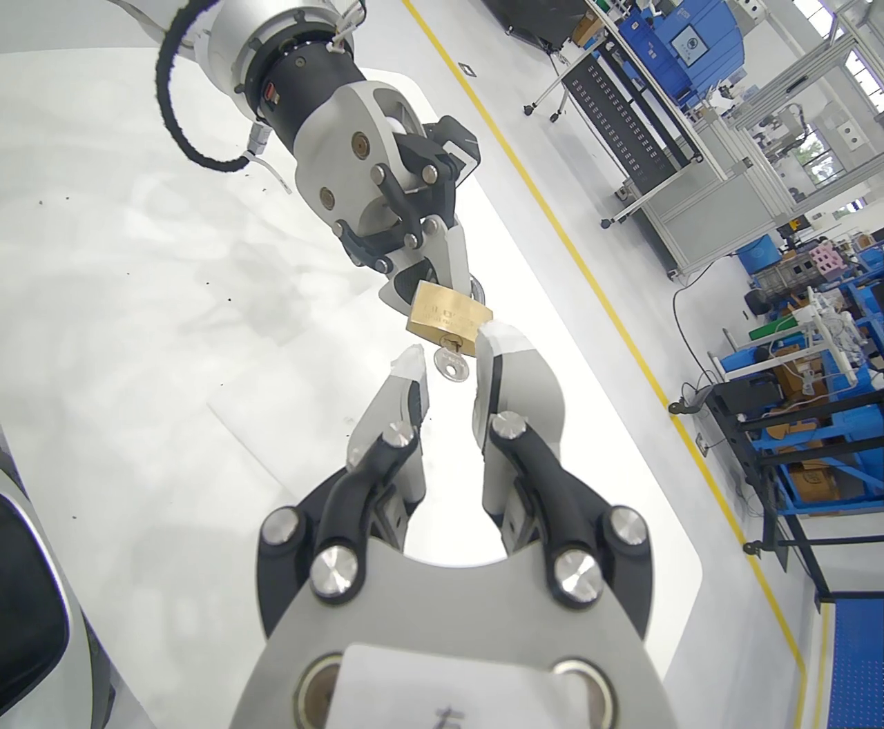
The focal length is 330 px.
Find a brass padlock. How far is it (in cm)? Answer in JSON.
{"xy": [443, 317], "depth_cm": 16.3}
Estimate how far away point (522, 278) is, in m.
0.539
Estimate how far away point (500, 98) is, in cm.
261.8
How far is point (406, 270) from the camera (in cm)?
18.3
